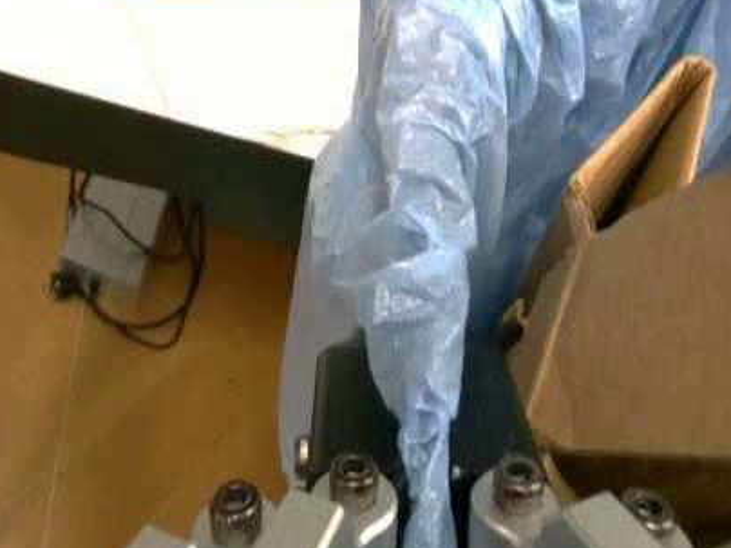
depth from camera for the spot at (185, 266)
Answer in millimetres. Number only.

1113

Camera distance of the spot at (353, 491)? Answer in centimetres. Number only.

10.1

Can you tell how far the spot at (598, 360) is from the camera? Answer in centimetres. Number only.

12.6

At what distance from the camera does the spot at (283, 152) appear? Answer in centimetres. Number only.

23.8

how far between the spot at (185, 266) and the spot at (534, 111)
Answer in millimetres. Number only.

1039

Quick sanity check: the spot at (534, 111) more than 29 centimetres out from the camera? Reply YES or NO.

NO

